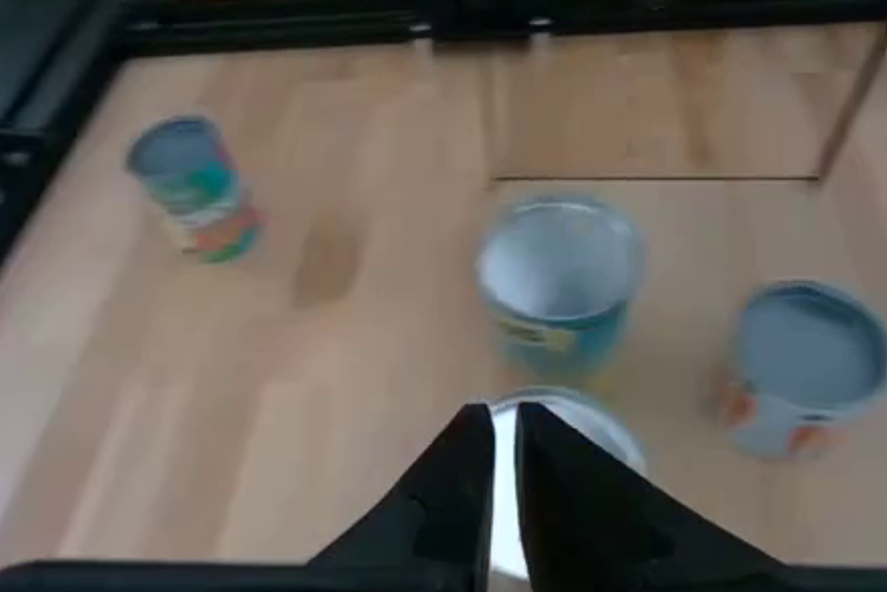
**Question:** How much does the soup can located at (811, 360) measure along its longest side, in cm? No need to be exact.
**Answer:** around 8 cm

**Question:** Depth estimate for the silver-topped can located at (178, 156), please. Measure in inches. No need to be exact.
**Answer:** around 17 in

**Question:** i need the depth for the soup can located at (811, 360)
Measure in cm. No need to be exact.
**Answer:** around 28 cm

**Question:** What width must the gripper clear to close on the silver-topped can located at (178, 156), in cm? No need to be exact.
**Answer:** around 6 cm

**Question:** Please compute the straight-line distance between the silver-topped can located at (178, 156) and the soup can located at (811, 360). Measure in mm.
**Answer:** around 395 mm

